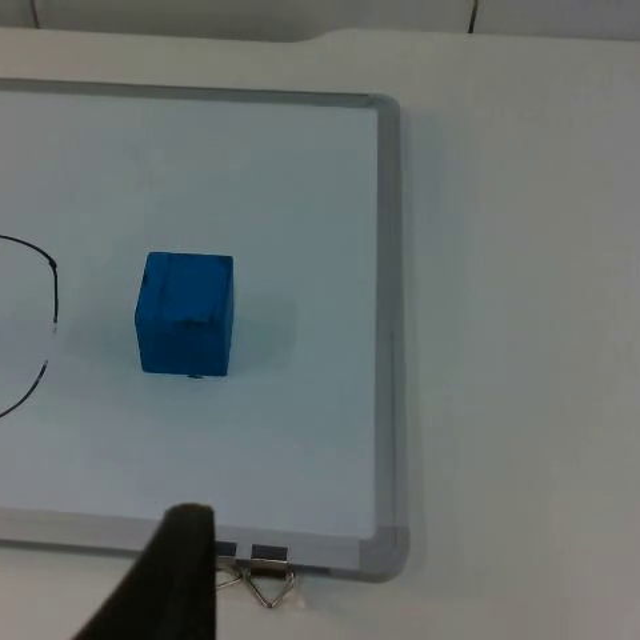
Question: What's the blue cube at (184, 312)'s width?
Answer: I'd put it at 2.0 in.

Question: How much distance separates the camera from the blue cube at (184, 312)?
Answer: Depth: 16.7 in.

